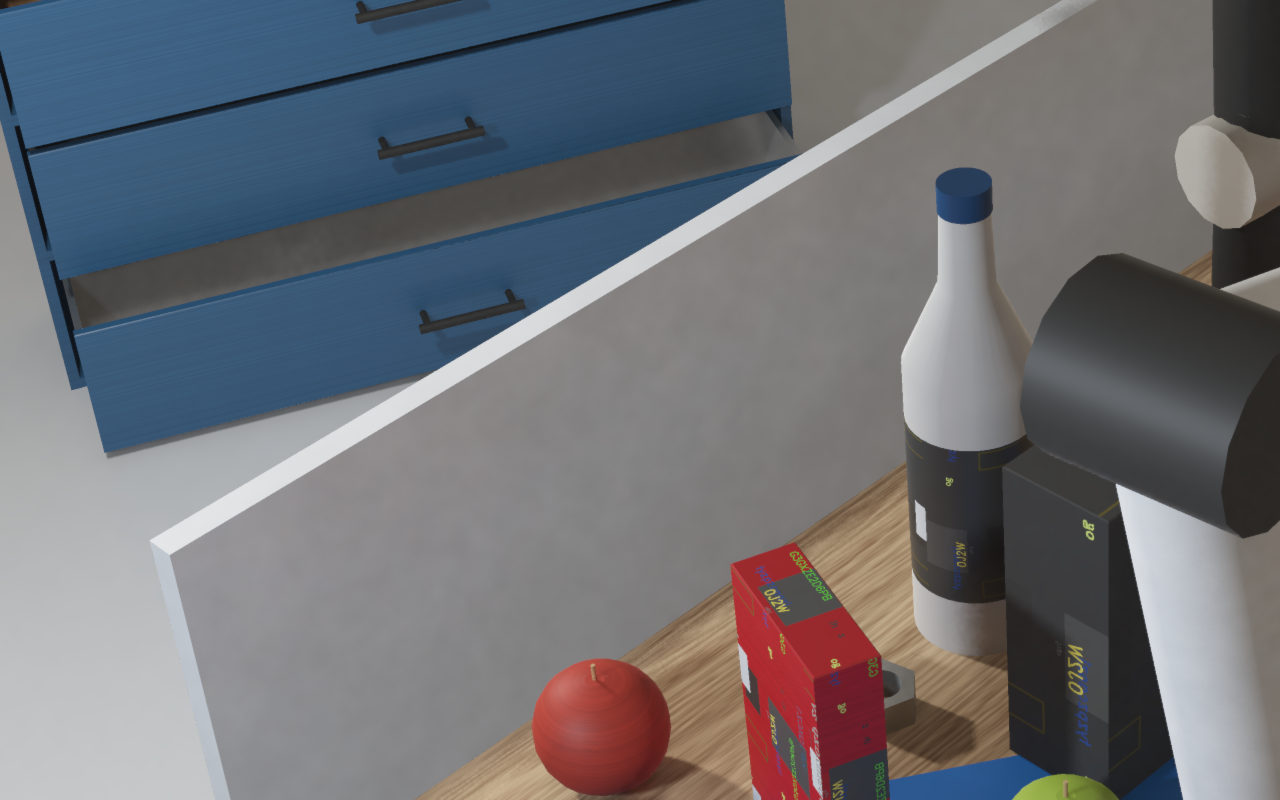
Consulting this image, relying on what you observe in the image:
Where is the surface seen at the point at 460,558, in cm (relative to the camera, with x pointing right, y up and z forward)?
(-11.3, -10.0, 179.3)

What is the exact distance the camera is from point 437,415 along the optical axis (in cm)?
172.8

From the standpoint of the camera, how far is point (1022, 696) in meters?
1.554

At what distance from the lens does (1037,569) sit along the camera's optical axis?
4.886 feet

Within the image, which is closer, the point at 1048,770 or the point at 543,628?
the point at 1048,770

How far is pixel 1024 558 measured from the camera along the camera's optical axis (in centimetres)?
149.3

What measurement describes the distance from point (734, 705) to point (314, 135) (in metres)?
1.500

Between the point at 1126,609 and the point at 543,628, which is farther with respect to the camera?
the point at 543,628

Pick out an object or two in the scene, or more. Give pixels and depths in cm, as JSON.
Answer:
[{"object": "bottle", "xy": [962, 426], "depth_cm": 155.8}]

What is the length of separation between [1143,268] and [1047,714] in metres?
0.586

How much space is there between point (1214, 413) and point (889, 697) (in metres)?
0.676

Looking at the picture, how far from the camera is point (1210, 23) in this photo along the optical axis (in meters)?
2.151

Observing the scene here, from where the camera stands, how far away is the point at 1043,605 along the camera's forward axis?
1.500m

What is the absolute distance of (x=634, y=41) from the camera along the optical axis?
10.052 ft

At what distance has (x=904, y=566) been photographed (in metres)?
1.727

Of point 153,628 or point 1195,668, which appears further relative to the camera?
point 153,628

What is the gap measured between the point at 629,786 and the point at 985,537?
9.64 inches

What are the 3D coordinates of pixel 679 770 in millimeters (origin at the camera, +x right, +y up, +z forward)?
(22, -209, 1601)
